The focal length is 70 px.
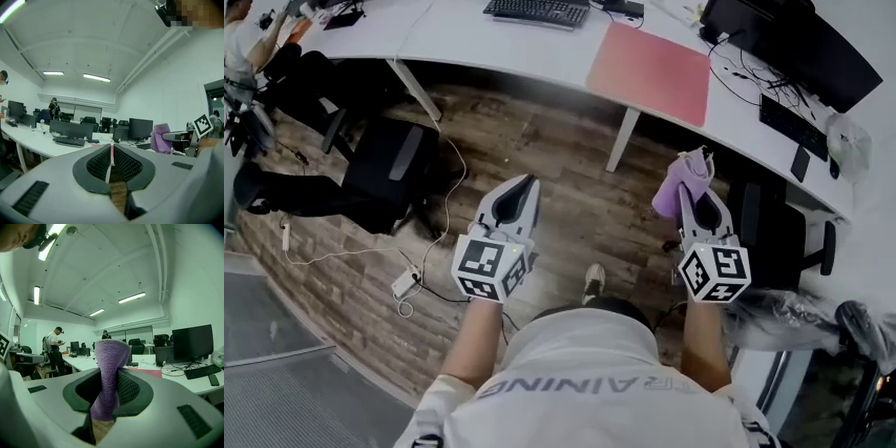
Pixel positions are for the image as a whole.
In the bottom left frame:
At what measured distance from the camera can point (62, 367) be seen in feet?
4.077

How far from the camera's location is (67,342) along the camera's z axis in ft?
11.699

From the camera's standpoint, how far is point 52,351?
1.207 metres

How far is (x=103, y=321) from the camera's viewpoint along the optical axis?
5.180m

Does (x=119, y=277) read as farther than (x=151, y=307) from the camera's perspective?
No

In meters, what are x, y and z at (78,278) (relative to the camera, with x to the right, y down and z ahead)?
(-1.241, -2.193, 1.860)

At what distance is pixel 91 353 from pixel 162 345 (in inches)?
112.55

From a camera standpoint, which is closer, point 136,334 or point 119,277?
point 119,277

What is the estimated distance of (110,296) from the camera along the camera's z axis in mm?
3121

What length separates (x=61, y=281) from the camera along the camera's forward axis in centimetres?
173.3

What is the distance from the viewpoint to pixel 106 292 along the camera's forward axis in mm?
2861

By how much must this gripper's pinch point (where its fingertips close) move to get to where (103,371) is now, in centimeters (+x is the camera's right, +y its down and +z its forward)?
(-0.3, 0.2, -1.5)

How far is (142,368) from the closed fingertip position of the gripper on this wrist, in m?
0.919

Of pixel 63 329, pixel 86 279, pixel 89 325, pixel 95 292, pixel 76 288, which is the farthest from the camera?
pixel 89 325

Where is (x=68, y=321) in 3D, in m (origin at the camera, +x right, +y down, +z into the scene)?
(-2.872, -0.947, 3.877)

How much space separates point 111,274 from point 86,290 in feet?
4.290

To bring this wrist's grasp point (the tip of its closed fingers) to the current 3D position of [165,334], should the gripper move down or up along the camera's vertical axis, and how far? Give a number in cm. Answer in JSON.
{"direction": "up", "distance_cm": 8.1}

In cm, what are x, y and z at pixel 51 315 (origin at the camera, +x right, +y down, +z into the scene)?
(-357.0, -120.6, 299.3)

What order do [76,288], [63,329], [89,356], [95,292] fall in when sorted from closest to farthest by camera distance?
1. [89,356]
2. [76,288]
3. [95,292]
4. [63,329]

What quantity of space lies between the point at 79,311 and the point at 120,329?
3.256 m

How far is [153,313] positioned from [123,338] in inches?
97.22

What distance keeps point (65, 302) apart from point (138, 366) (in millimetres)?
4461

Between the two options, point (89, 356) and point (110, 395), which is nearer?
point (110, 395)

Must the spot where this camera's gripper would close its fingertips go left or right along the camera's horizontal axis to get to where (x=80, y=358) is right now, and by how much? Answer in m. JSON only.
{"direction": "left", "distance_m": 0.820}

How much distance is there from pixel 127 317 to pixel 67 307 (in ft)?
12.495

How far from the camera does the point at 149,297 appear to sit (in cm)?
305.0

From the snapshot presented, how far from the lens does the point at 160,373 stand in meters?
0.580
